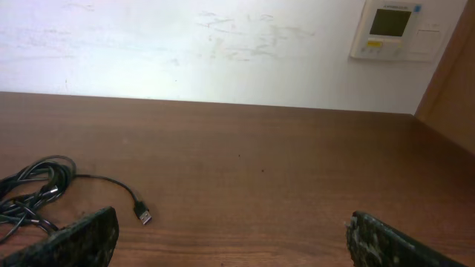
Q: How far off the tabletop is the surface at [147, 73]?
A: 2.6 in.
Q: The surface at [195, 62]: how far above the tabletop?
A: 3.9 in.
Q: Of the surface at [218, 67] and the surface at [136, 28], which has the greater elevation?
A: The surface at [136, 28].
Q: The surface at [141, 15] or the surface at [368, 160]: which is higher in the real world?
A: The surface at [141, 15].
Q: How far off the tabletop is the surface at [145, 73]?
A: 2.6 in.
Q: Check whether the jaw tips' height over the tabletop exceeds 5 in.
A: Yes.
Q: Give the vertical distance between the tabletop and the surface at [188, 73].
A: 2.8 in.
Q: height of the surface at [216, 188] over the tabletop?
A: 0.0 in.
